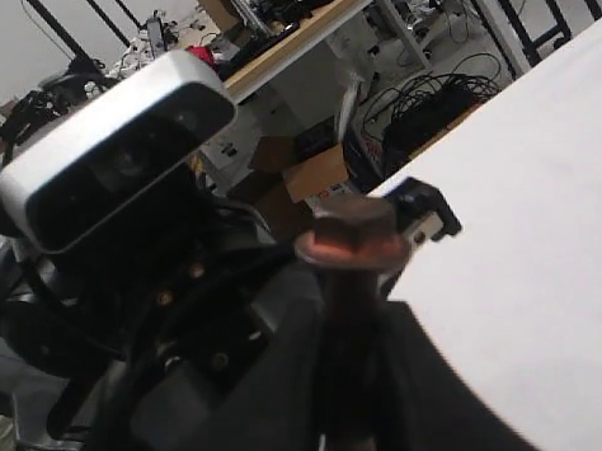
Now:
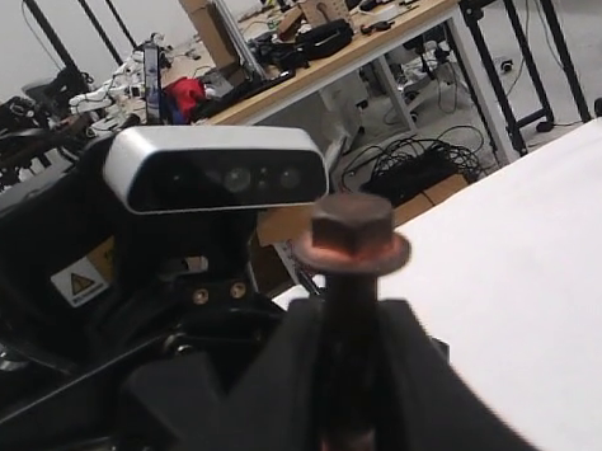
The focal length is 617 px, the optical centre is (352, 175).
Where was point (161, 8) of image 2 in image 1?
out of view
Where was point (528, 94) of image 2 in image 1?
[541, 11]
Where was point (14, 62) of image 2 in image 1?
[25, 60]
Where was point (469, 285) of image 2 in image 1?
[495, 197]
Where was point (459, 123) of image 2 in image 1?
[473, 52]
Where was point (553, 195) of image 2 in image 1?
[571, 96]
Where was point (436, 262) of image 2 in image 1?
[460, 181]
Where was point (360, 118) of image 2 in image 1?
[373, 64]
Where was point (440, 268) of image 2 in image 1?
[465, 187]
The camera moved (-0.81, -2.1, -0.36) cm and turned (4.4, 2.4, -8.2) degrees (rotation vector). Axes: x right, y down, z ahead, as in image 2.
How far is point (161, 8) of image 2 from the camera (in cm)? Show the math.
In image 1: out of view, so can't triangulate
Estimated depth ≈ 367.8 cm
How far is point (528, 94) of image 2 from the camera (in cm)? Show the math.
In image 1: (541, 11)
Lens distortion: small
Corrected for the turn = (541, 11) rotated by (-4.4, -2.4, 8.2) degrees = (528, 88)
Parallax in y = 88 − 94 = -6 px, too small to triangulate
Estimated depth ≈ 274.1 cm
